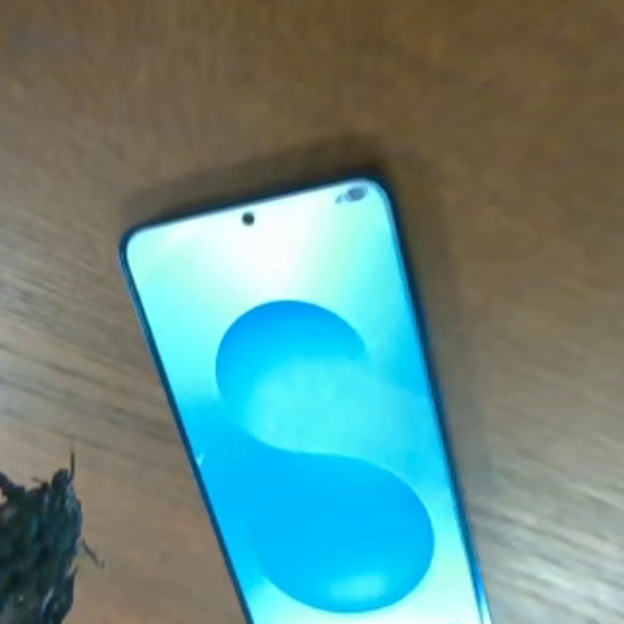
The fingertips would draw even with the phone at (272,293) after a forward move of 8.6 cm.
To reach the phone, the hand has to go left.
